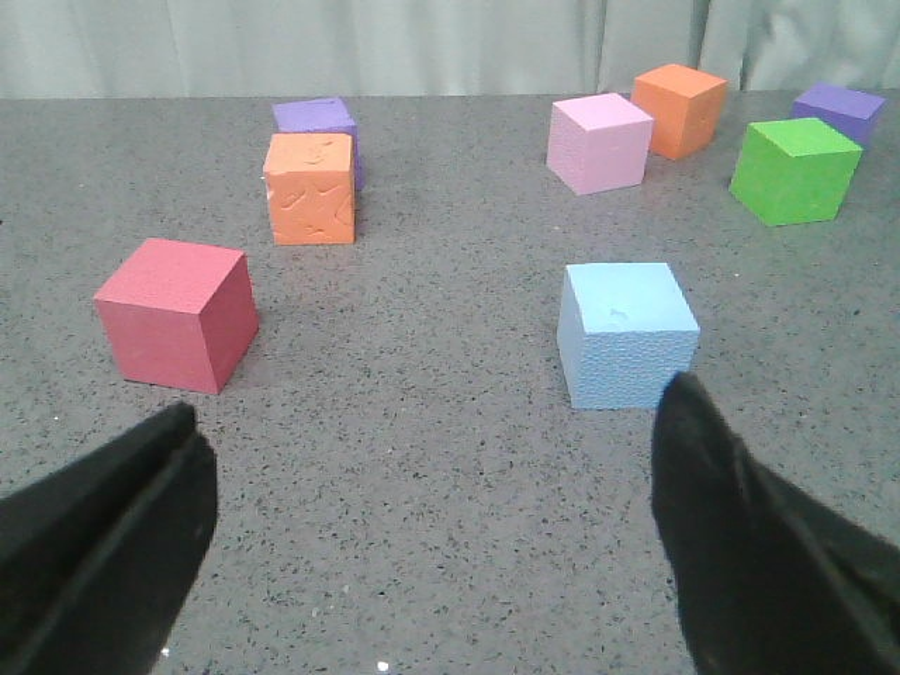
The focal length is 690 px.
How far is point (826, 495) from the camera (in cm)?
34.8
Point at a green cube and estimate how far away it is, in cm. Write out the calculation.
Location: (795, 168)
Opposite edges: (779, 223), (811, 118)
Apparent span = sqrt((811 - 779)^2 + (223 - 118)^2) = 110 px
Actual span ≈ 8.9 cm
Distance = focal length * actual span / apparent span = 690 * 8.9 / 110 = 55.8 cm
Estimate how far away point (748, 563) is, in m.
0.081
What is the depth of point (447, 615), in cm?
29.7
